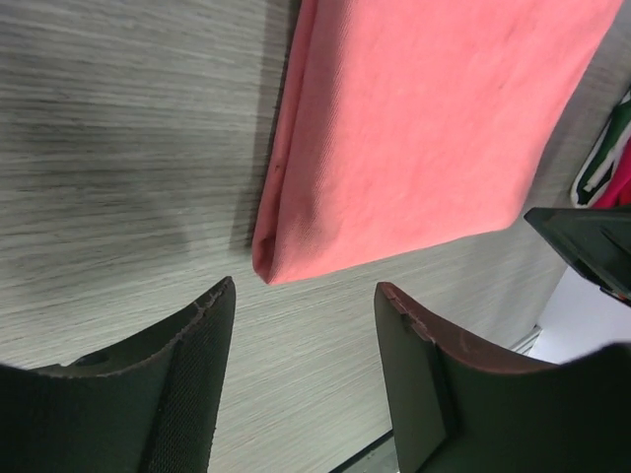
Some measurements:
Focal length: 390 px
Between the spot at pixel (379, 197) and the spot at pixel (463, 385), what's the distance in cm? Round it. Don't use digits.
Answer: thirteen centimetres
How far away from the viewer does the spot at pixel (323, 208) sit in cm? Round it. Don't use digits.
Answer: sixteen centimetres
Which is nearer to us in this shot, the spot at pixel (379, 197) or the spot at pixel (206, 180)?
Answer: the spot at pixel (206, 180)
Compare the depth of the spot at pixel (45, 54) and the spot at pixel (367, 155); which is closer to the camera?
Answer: the spot at pixel (45, 54)
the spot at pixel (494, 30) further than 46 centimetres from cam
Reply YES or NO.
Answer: NO
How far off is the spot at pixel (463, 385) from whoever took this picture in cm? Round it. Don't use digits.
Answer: six centimetres
